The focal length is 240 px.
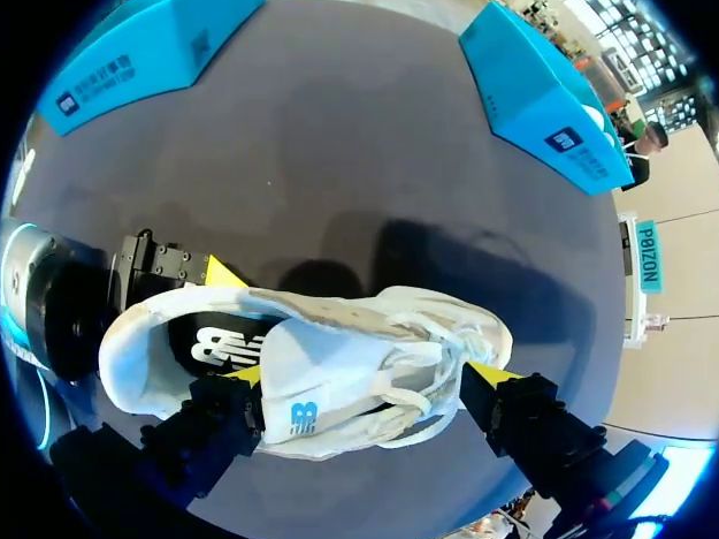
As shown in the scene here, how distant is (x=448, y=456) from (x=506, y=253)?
254mm

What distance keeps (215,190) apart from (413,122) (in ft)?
0.722

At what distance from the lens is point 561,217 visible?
298 millimetres

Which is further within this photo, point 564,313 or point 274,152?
point 564,313

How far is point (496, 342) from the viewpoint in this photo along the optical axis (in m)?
0.158

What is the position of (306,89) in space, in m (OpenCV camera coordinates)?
(-0.062, -0.200, 0.211)

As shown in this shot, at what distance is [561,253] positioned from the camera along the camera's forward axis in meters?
0.286

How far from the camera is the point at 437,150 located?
9.46 inches

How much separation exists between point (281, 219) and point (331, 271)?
61 millimetres

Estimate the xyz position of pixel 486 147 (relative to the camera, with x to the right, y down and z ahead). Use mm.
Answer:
(166, -165, 262)

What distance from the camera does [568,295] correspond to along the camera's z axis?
0.931 ft

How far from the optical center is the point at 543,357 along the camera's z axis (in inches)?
10.07

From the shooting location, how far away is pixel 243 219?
185mm

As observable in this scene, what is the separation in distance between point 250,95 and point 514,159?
1.178 feet

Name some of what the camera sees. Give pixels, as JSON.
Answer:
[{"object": "raised tongue", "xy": [307, 379]}, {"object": "laces", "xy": [440, 362]}]

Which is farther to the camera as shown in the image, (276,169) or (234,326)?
(276,169)

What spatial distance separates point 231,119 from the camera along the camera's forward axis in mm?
188

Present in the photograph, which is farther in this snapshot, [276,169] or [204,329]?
[276,169]
